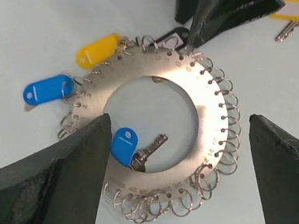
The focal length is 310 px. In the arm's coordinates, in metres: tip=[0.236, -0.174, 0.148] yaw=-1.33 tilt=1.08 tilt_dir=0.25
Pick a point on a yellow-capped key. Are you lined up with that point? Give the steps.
Yellow-capped key: pixel (98, 50)
Going straight down, the gripper lands at: (184, 134)
Error right in the picture ≈ -0.079 m
Error up in the picture ≈ 0.078 m
Picture right, in the arm's axes = (cos(yaw), sin(yaw)) = (cos(-1.33), sin(-1.33)) = (0.238, -0.971)
Picture up, in the arm's axes = (-sin(yaw), cos(yaw)) = (0.971, 0.238)
Move = error right × picture right + error up × picture up = -0.079 × (0.238, -0.971) + 0.078 × (0.971, 0.238) = (0.057, 0.095) m
Target = tip + move = (0.236, -0.174) + (0.057, 0.095) = (0.293, -0.079) m
Distance to move = √(0.057² + 0.095²) = 0.111 m
Lined up (within 0.02 m)? 0.111 ≥ 0.02, so no
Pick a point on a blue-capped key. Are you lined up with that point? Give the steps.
Blue-capped key: pixel (47, 90)
Going straight down, the gripper lands at: (184, 134)
Error right in the picture ≈ -0.124 m
Error up in the picture ≈ 0.040 m
Picture right, in the arm's axes = (cos(yaw), sin(yaw)) = (cos(-1.33), sin(-1.33)) = (0.238, -0.971)
Picture up, in the arm's axes = (-sin(yaw), cos(yaw)) = (0.971, 0.238)
Move = error right × picture right + error up × picture up = -0.124 × (0.238, -0.971) + 0.040 × (0.971, 0.238) = (0.009, 0.130) m
Target = tip + move = (0.236, -0.174) + (0.009, 0.130) = (0.245, -0.044) m
Distance to move = √(0.009² + 0.130²) = 0.130 m
Lined up (within 0.02 m)? 0.130 ≥ 0.02, so no
